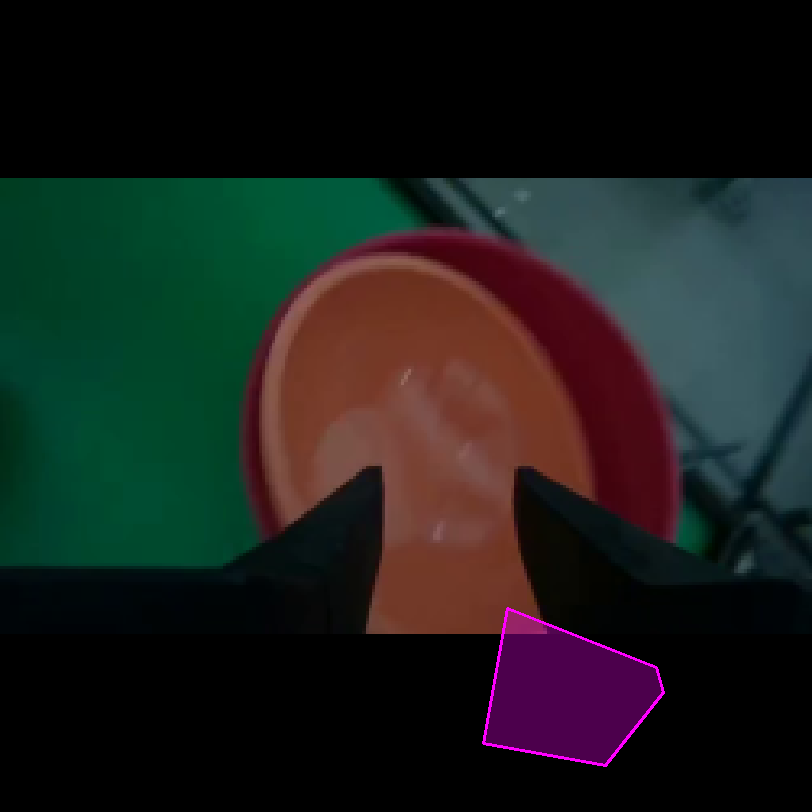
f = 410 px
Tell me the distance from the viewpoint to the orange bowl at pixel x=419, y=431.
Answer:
10.7 in.
